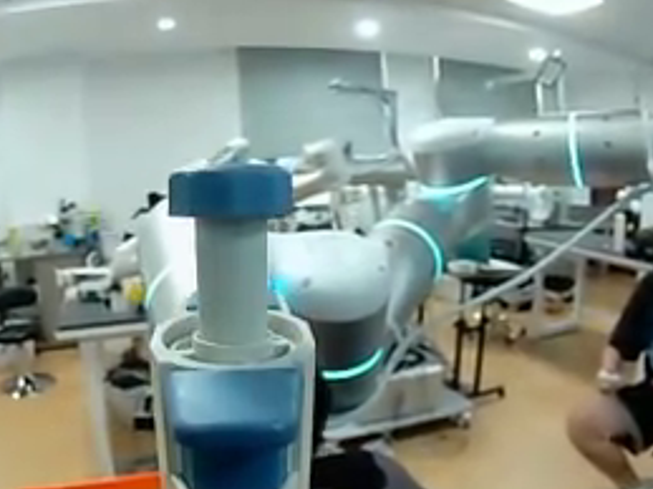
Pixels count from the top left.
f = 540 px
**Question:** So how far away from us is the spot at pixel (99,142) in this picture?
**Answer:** 16.0 feet.

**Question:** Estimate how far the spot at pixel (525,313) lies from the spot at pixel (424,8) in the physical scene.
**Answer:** 8.8 feet.

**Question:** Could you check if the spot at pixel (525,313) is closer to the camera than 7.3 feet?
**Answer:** No.

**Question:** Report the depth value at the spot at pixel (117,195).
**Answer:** 16.3 feet.

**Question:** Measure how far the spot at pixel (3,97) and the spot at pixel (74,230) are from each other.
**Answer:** 6.2 feet.

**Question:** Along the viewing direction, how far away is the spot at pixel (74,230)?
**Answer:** 12.3 feet.

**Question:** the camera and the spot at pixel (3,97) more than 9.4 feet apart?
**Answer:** Yes.

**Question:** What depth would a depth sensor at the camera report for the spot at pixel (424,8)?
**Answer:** 13.9 feet.

